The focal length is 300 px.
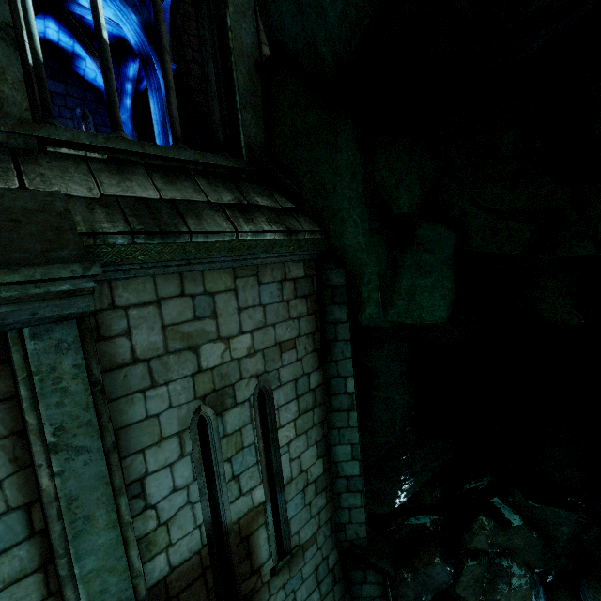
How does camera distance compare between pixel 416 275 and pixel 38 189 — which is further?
pixel 416 275

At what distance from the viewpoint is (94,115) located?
29.2ft

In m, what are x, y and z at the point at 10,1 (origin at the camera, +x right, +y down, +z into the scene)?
(-2.90, -2.99, 3.01)

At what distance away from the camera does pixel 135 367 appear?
3.36 metres

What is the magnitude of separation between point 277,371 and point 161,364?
1798 mm

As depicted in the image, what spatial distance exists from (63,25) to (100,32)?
5927 mm

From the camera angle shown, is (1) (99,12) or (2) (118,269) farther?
(1) (99,12)

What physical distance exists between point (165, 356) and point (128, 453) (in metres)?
1.10

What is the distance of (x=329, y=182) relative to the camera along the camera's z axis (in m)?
4.69

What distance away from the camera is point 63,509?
2.51m

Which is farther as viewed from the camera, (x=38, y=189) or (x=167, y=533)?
(x=167, y=533)

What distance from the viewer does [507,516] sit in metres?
11.1

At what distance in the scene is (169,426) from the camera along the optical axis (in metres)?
3.63

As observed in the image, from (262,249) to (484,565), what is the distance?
14.6 m

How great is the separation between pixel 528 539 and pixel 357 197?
13886 mm

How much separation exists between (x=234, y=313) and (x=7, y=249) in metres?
2.37

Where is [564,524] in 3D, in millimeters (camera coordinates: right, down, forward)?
(9120, 7727, 10367)

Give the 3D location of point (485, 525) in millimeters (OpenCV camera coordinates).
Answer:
(6721, 8192, 10945)

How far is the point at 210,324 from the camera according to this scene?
3965mm

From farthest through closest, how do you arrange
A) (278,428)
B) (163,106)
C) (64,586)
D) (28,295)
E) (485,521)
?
(485,521) > (163,106) > (278,428) > (64,586) > (28,295)

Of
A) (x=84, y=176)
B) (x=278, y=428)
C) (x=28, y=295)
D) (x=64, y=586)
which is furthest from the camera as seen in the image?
(x=278, y=428)

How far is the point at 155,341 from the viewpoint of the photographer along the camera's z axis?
350 cm

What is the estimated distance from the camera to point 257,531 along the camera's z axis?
4578 mm
